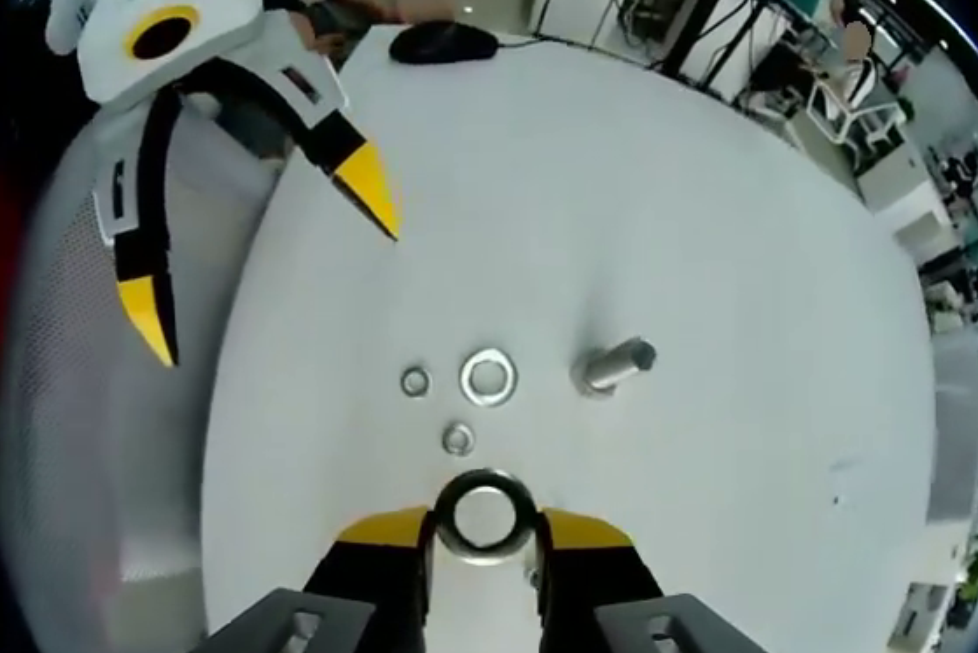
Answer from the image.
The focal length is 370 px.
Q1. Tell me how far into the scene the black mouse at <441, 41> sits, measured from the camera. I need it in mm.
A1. Roughly 273 millimetres.

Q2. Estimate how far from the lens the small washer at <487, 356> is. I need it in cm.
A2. Roughly 23.0 centimetres.

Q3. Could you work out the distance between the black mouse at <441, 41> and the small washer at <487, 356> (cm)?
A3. Roughly 31.4 centimetres.

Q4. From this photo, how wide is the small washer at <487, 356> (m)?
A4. Roughly 0.035 metres.

